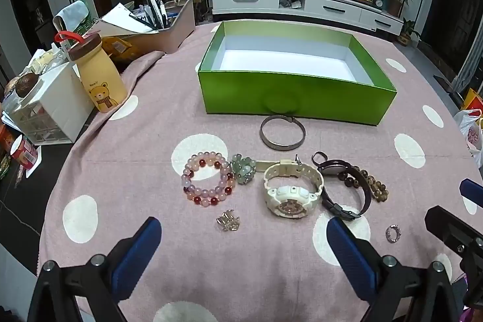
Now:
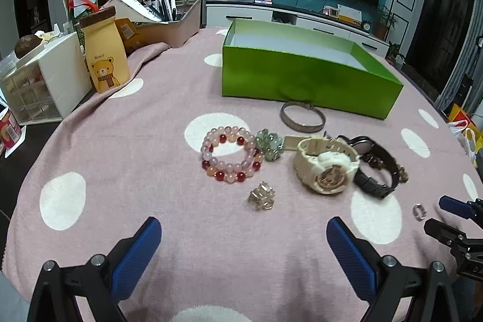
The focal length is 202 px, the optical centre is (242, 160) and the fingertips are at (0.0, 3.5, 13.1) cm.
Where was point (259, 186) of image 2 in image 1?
[224, 214]
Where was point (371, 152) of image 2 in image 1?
[346, 172]
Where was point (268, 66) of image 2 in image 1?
[249, 85]
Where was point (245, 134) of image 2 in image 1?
[221, 159]
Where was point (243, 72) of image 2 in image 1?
[225, 92]
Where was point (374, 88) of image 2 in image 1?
[364, 96]
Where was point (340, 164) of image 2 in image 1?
[295, 199]
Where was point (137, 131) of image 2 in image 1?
[133, 156]
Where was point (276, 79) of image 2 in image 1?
[259, 96]
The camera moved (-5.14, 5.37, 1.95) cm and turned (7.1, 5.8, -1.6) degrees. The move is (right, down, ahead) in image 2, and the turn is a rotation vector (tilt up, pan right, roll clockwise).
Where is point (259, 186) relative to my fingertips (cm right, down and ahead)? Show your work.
Same point in image 1: (224, 214)
Lens distortion: small
Without the rotation = (224, 214) rotated by (-7.1, -5.8, 1.6) degrees = (200, 242)
Disparity in x = 200 - 259 = -59 px
Pixels from centre = 200 - 242 = -42 px
Depth = (focal length * move right - pixels from centre * move ahead) / disparity = (202 * (-5.14) - (-42) * 1.95) / (-59) = (-1038.28 - (-81.9)) / (-59) = -956.38 / (-59) = 16.2 cm
Right of the camera = (x - centre x) * depth / focal length = (259 - 242) * 16.2 / 202 = 1.4 cm
Down from the camera = (y - centre y) * depth / focal length = (186 - 160) * 16.2 / 202 = 2.1 cm
Offset = (right, down, depth) - fingertips = (1.4, 2.1, 16.2) - (0.0, 3.5, 13.1) = (1.4, -1.4, 3.1) cm
Between the fingers? no
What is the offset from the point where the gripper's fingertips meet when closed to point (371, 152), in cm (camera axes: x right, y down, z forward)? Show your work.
Same point in image 1: (346, 172)
Lens distortion: too large to triangulate
Depth ~ 20.2 cm
Right of the camera ~ 15.0 cm
Down from the camera ~ -0.9 cm
Offset = (right, down, depth) - fingertips = (15.0, -0.9, 20.2) - (0.0, 3.5, 13.1) = (15.0, -4.4, 7.1) cm
Between the fingers? no
